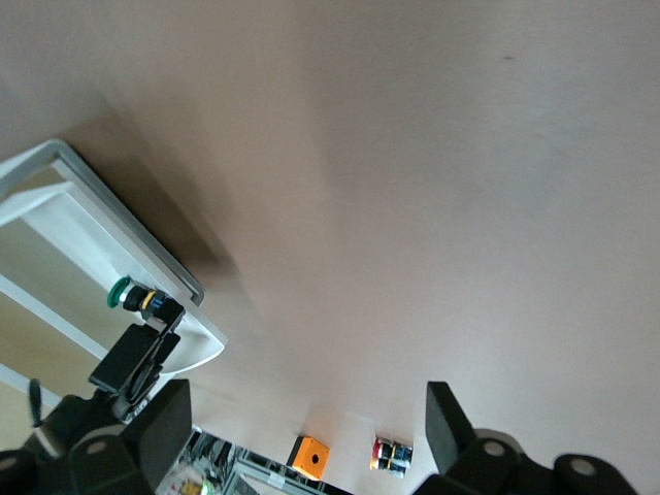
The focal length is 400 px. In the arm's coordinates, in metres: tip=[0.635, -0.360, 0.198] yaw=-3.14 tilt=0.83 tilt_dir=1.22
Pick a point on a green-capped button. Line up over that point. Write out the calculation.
Green-capped button: pixel (130, 297)
Spot straight below the gripper: (414, 142)
Offset right in the image ≈ -0.262 m
Offset up in the image ≈ -0.189 m
Image right, in the arm's axes = (cos(yaw), sin(yaw)) = (cos(-3.14), sin(-3.14)) = (-1.000, -0.002)
Image up, in the arm's axes = (-sin(yaw), cos(yaw)) = (0.002, -1.000)
Move = offset right · image right + offset up · image up = -0.262 · (-1.000, -0.002) + (-0.189) · (0.002, -1.000) = (0.262, 0.190) m
New position = tip + move = (0.635, -0.360) + (0.262, 0.190) = (0.897, -0.170) m
Length of the move = √(0.262² + 0.190²) = 0.324 m
Lined up to begin with (within 0.02 m)? 0.324 ≥ 0.02, so no
